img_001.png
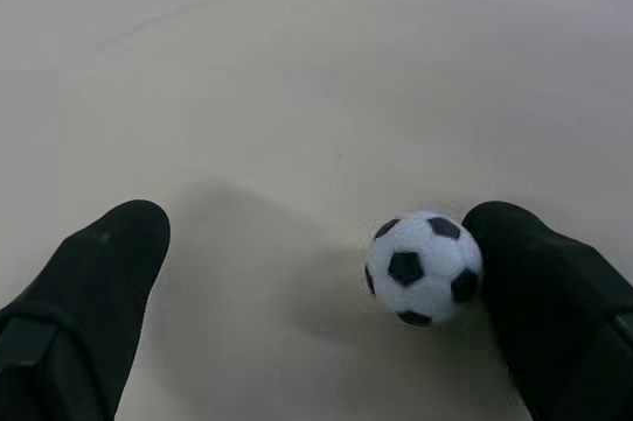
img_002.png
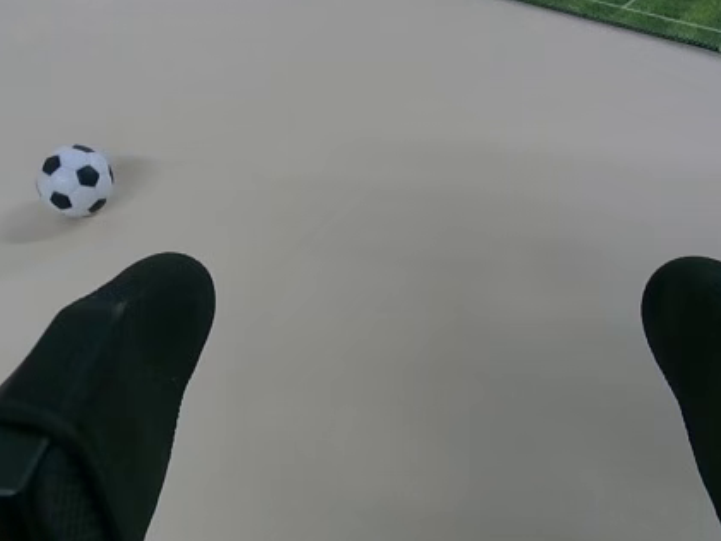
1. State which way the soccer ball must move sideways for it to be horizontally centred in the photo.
Right
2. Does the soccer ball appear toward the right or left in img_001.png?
Right
